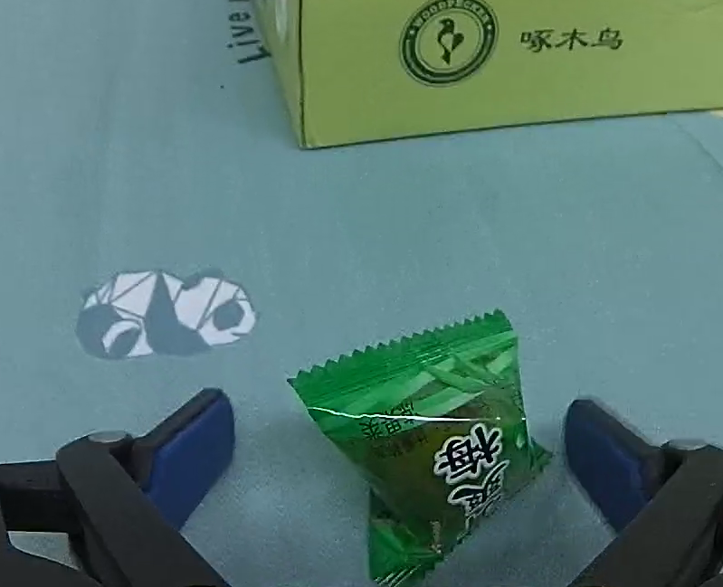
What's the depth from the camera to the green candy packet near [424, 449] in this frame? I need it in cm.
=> 12.2 cm.
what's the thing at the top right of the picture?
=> it's a cardboard box with a round bird logo on it.
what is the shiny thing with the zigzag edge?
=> a small wrapped snack packet
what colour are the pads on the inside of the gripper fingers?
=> the pads are dark blue.
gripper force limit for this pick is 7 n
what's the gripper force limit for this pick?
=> 7 n
